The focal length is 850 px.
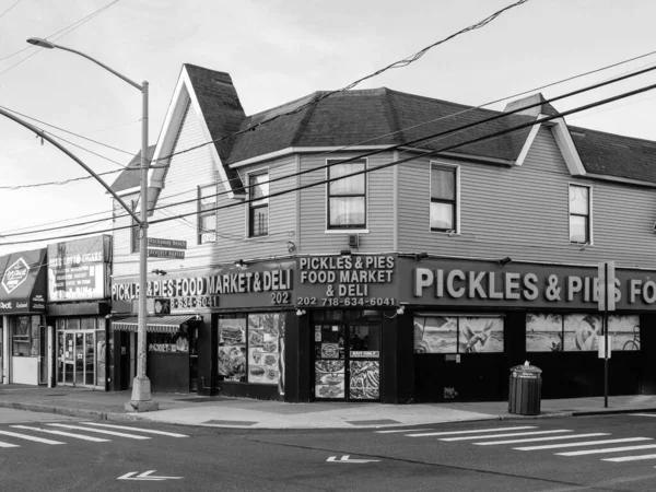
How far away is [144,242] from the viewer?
71.3ft

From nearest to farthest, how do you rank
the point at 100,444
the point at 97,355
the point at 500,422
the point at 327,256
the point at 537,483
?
the point at 537,483 < the point at 100,444 < the point at 500,422 < the point at 327,256 < the point at 97,355

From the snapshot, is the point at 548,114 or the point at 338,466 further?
the point at 548,114

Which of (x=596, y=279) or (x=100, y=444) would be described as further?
(x=596, y=279)

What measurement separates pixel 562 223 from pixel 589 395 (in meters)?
5.30

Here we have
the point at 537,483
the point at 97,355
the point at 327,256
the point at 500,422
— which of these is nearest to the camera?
the point at 537,483

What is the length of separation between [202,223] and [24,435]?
11.4 m

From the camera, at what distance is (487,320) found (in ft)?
79.6

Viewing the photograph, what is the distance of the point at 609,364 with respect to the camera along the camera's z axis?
26.5 meters

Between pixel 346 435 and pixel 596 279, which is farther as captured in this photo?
pixel 596 279

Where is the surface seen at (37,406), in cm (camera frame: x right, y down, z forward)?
(-814, 449, 2391)

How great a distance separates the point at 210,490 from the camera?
10.5m

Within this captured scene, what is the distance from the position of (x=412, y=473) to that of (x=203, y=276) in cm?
1552

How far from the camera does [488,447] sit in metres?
14.6

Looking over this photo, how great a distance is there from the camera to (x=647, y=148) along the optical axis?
29422 millimetres

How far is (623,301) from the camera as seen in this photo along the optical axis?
2700 cm

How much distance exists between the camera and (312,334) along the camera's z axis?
2316 centimetres

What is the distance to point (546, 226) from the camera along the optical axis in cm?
2569

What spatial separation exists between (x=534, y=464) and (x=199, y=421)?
29.6ft

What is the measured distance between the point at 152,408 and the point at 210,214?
24.0 feet

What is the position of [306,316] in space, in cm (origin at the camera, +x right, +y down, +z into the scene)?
(-58, 191, 2312)

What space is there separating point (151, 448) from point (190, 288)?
12527 millimetres

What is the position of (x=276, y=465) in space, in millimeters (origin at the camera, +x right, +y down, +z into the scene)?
(-769, 3245, 12617)
